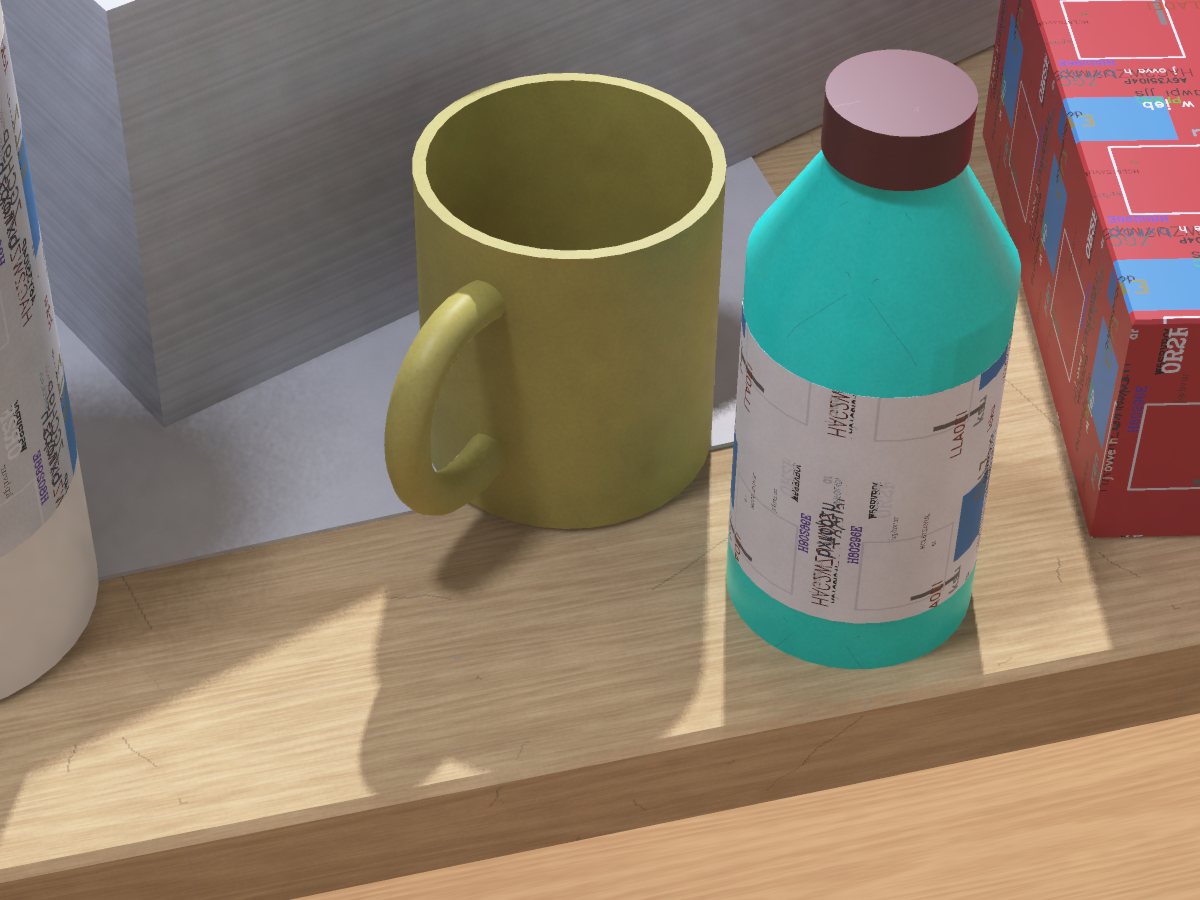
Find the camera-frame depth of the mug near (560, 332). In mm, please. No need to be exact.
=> 563 millimetres
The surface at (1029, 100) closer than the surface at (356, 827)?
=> nope
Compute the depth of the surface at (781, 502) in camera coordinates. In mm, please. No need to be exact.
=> 548 millimetres
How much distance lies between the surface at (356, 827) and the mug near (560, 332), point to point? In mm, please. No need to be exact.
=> 116 millimetres
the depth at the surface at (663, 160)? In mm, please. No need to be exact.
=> 604 millimetres
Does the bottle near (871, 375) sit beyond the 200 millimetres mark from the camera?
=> yep
